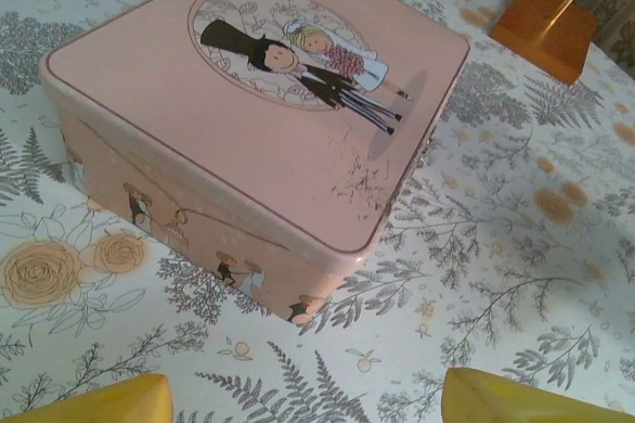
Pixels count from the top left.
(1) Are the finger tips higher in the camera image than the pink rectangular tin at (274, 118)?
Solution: no
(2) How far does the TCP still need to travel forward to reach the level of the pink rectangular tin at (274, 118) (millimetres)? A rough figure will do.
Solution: 151 mm
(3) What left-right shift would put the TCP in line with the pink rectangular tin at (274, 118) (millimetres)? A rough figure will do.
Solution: 15 mm to the left
